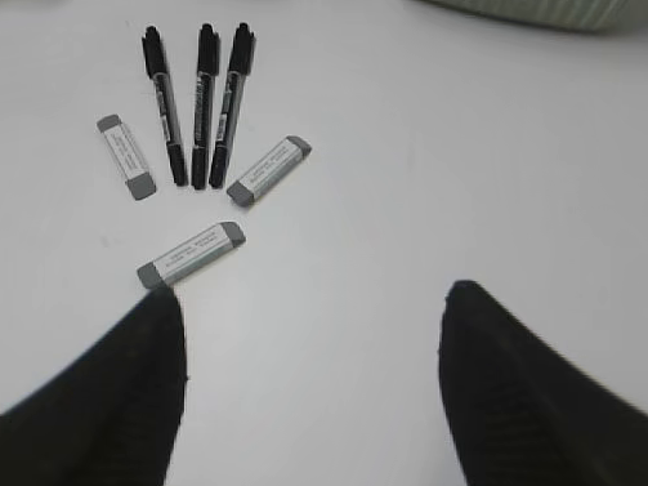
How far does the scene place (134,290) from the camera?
0.360 meters

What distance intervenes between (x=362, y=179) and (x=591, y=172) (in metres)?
0.139

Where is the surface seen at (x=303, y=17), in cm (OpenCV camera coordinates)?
(-1.5, -16.4, 45.2)

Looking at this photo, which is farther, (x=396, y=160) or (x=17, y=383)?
(x=396, y=160)

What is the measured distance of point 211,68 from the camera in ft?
1.389

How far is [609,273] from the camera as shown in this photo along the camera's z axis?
0.353 m

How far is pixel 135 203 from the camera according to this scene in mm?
385

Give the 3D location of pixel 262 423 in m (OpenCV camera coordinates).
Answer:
(-0.031, 0.090, 0.325)

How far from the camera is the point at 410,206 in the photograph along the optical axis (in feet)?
1.236

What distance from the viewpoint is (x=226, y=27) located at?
44.9 centimetres

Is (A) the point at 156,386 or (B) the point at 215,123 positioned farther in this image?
(B) the point at 215,123

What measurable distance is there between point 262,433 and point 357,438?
0.048 metres

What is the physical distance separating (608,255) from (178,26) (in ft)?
1.067

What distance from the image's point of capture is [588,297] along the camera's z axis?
347mm

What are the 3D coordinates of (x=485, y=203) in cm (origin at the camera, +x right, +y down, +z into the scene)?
(9.6, -2.4, 37.6)

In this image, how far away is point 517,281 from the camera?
0.353 meters

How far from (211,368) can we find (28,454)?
0.274 m

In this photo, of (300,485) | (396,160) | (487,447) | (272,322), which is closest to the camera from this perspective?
(487,447)

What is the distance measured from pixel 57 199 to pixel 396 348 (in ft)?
0.732

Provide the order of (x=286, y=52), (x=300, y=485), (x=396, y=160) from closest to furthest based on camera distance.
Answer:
(x=300, y=485) < (x=396, y=160) < (x=286, y=52)

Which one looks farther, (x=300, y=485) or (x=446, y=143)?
(x=446, y=143)

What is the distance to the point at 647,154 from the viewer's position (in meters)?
0.388

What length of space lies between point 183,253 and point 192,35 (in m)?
0.179
